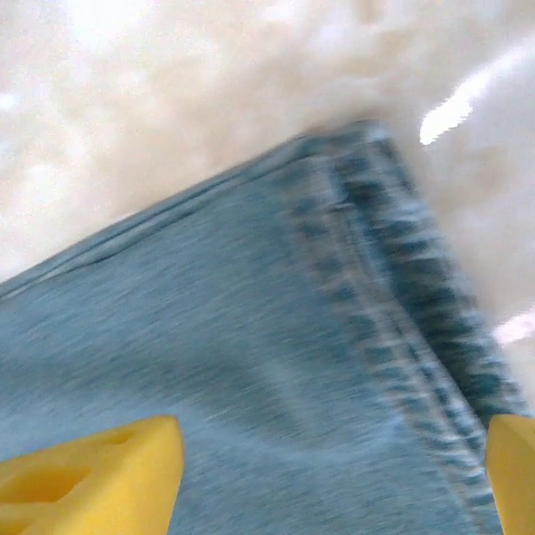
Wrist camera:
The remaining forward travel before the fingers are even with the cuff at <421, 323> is 6.7 cm.
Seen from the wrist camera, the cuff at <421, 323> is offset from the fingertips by 3.2 cm right.
